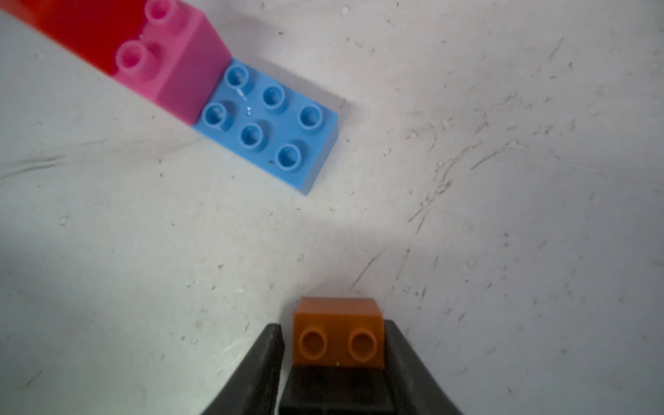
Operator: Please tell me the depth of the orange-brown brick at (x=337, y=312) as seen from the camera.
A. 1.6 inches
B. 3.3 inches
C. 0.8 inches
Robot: B
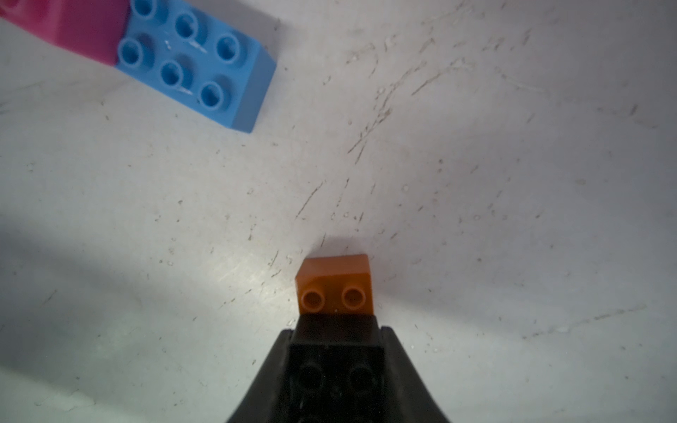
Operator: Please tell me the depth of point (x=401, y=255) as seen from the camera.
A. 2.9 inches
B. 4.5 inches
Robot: B
